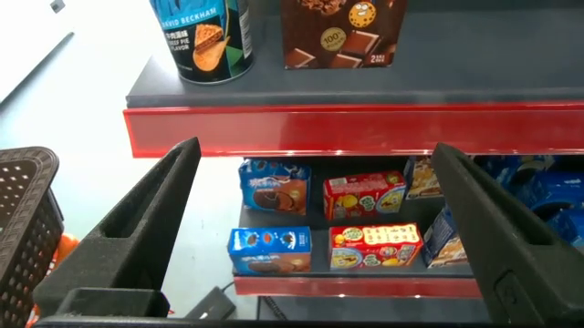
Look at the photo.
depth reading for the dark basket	0.24 m
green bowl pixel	Green bowl not found
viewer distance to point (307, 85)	0.23 m
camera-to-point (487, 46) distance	0.26 m
